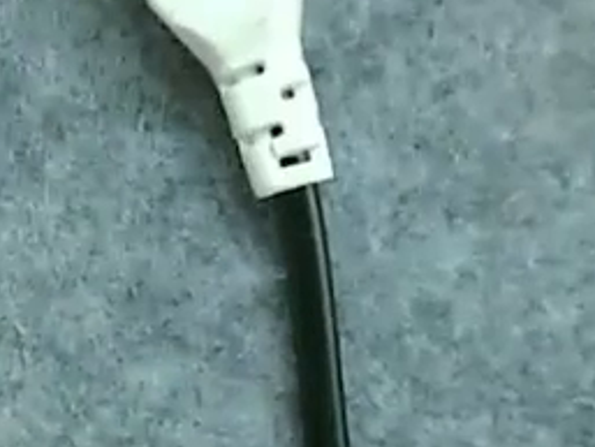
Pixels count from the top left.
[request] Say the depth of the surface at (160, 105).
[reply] 142 millimeters
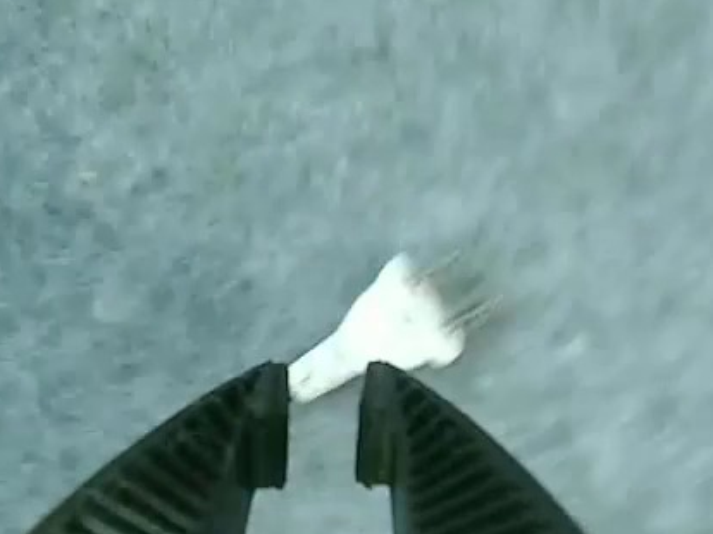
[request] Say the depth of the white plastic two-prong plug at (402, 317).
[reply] 169 millimeters
